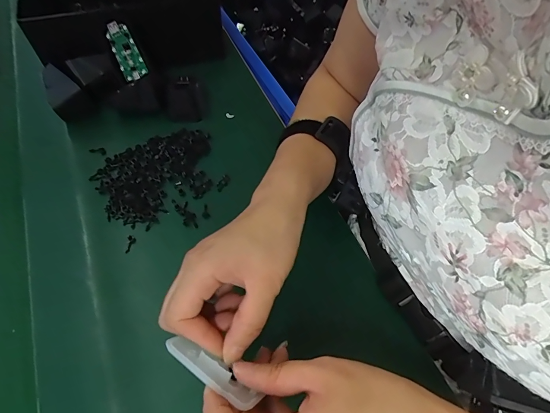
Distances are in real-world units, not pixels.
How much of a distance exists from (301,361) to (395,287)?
0.425ft

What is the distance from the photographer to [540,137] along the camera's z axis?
0.466 feet

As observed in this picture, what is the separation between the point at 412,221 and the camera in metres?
0.204

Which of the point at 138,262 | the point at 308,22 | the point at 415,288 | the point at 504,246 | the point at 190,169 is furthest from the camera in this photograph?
the point at 308,22

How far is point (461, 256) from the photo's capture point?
17.6 cm

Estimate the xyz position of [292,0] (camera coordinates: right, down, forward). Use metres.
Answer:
(0.038, -0.449, 0.753)

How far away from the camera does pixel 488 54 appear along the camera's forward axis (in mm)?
167

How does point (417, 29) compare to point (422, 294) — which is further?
point (422, 294)

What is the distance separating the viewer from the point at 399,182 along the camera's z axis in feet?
0.666

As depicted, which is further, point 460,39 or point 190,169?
point 190,169

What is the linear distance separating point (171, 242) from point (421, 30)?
27.5cm

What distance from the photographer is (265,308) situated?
0.746ft

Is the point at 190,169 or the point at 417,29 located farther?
the point at 190,169

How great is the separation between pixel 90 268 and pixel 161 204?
0.089 m

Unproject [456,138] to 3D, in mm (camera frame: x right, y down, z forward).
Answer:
(96, -36, 184)

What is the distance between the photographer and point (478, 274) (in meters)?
0.169

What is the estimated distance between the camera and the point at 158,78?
41.8 centimetres

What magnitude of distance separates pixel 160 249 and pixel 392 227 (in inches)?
8.88

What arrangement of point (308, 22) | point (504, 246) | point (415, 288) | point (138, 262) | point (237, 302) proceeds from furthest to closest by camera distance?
point (308, 22) → point (138, 262) → point (415, 288) → point (237, 302) → point (504, 246)

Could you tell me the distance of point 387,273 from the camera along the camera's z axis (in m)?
0.309

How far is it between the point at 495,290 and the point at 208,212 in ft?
0.870

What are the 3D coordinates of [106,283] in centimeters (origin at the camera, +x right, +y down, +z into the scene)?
(-15.3, 7.0, 31.5)

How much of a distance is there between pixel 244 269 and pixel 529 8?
19.0 cm
